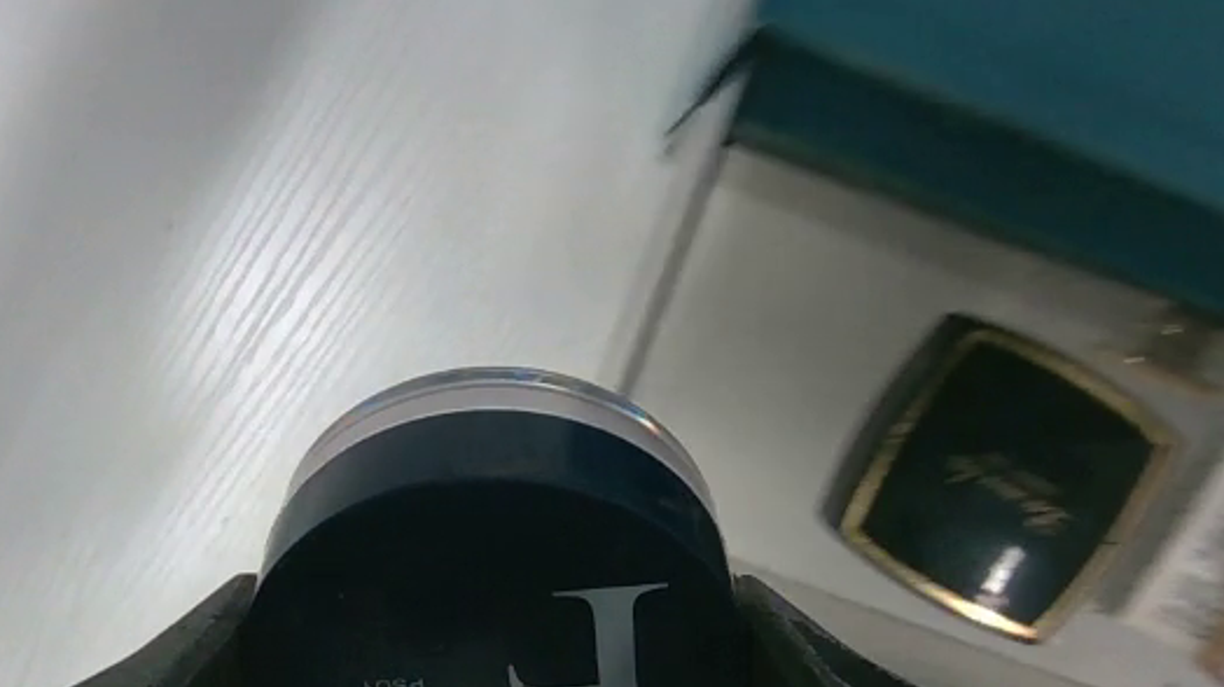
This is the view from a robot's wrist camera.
Hey, how wide's the black square compact? Report lengths in cm.
7
How far is the teal box from me, looking through this camera? Report lengths in cm.
17
how far the teal box @ [1192, 96] from the black square compact @ [1005, 463]
Report lengths in cm.
9
